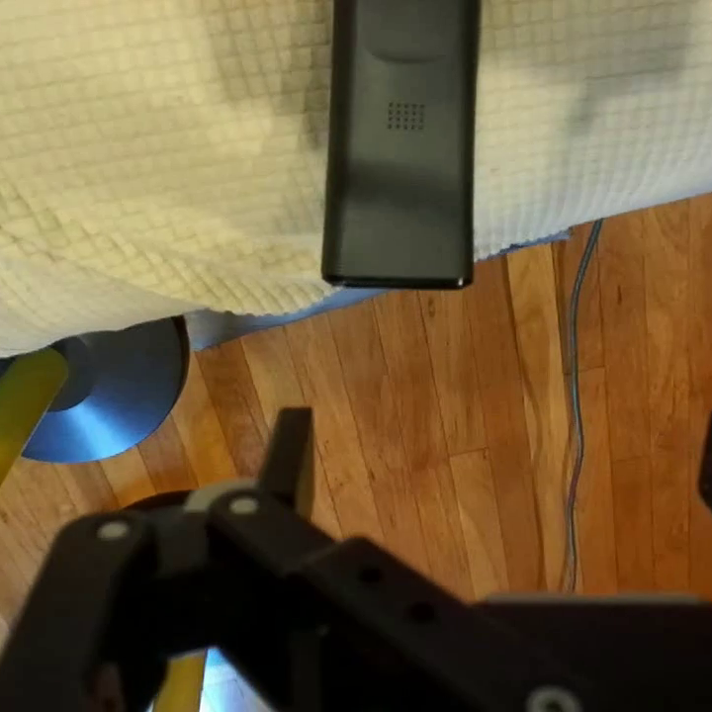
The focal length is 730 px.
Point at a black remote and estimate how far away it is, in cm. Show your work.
Pixel: (402, 149)
Edges: (328, 142), (473, 145)
Apparent size = sqrt((473 - 328)**2 + (145 - 142)**2) = 145 px
Real size ~ 4.8 cm
Distance = focal length * real size / apparent size = 730 * 4.8 / 145 = 24.2 cm
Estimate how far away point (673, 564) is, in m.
1.270
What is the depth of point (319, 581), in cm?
9.0
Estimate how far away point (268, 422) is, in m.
1.052
